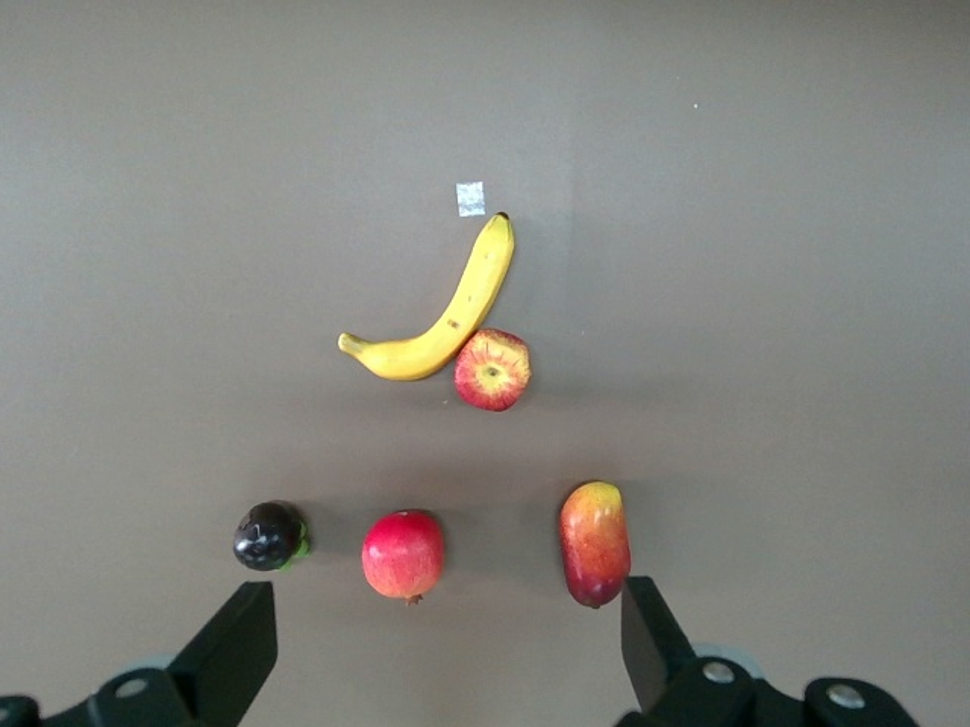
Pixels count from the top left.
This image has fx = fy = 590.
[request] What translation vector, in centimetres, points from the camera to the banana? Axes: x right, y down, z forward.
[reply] -7.1, -0.9, 52.6
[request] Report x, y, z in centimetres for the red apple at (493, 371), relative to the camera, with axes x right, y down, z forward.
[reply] 0.3, 0.1, 49.8
